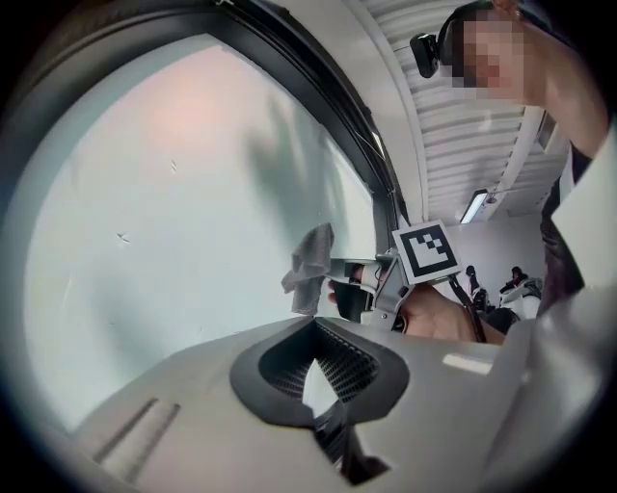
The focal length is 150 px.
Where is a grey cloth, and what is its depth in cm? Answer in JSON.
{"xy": [313, 254], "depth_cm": 17.6}
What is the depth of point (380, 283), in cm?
15.9
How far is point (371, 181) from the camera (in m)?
0.58
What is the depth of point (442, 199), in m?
2.14
